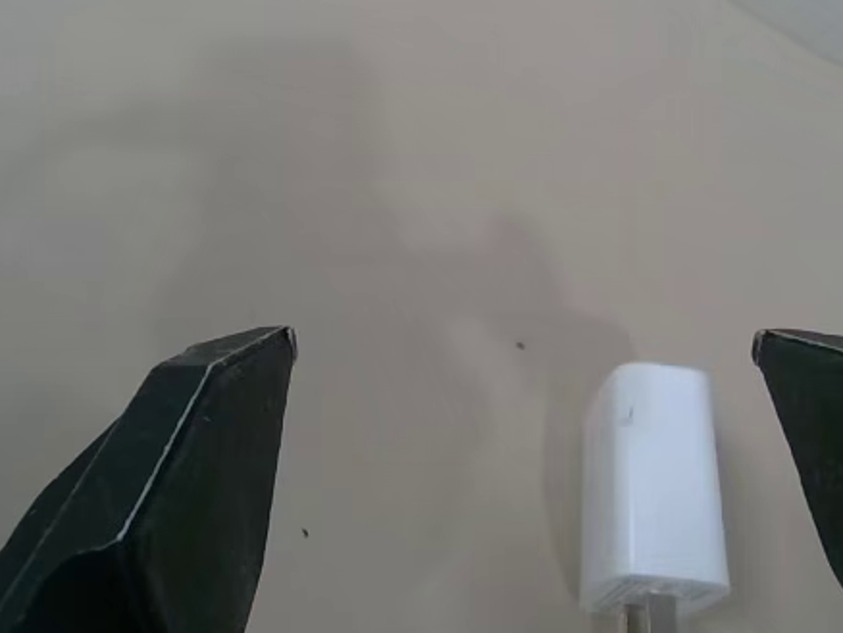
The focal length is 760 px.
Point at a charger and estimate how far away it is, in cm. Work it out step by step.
Location: (653, 487)
Opposite edges: (582, 524), (722, 524)
Size in the image = 722 - 582 = 140 px
Physical size ~ 3.1 cm
Distance from the camera = focal length * physical size / size in the image = 760 * 3.1 / 140 = 16.8 cm
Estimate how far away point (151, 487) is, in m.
0.062
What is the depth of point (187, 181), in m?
0.224
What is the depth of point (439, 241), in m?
0.225
